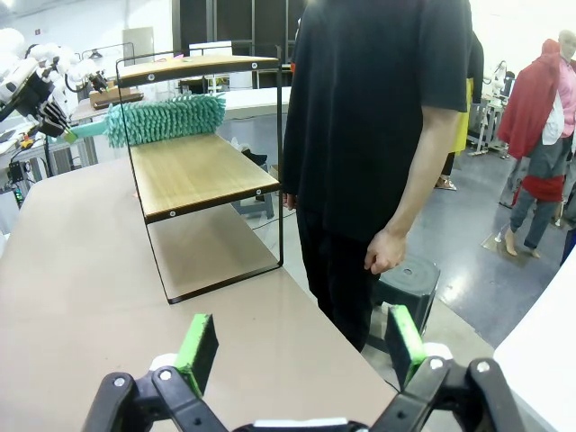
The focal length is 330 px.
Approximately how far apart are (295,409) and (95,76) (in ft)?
8.329

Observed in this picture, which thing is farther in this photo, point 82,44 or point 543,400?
point 82,44

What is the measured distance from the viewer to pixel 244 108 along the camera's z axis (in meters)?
1.785

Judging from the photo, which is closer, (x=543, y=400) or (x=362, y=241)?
(x=543, y=400)

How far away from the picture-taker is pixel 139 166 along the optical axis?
55.7 cm

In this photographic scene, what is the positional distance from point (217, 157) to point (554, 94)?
1.984m

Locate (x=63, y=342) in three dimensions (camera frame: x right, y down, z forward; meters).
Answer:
(-0.349, 0.182, 0.395)

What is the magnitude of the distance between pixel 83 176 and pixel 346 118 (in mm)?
875

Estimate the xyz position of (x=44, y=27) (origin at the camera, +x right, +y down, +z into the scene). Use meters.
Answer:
(-4.452, -3.617, 3.857)

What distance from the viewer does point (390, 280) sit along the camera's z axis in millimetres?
1191

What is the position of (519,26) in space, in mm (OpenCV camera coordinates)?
(3611, -3096, 3393)

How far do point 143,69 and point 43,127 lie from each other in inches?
13.40

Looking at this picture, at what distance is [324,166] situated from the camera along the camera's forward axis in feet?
2.242

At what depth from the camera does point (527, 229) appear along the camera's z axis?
7.063 ft

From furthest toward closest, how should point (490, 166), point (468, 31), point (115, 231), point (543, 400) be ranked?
1. point (490, 166)
2. point (115, 231)
3. point (468, 31)
4. point (543, 400)

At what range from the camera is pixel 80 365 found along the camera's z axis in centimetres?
36.5

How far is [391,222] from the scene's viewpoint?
0.613m

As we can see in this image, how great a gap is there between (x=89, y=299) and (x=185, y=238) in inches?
9.30

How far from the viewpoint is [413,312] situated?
1.162 m

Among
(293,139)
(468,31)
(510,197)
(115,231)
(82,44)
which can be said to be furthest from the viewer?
(82,44)

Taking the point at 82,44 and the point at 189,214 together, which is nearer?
the point at 189,214

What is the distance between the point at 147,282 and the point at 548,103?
2.149 metres

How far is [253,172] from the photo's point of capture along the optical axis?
1.713ft
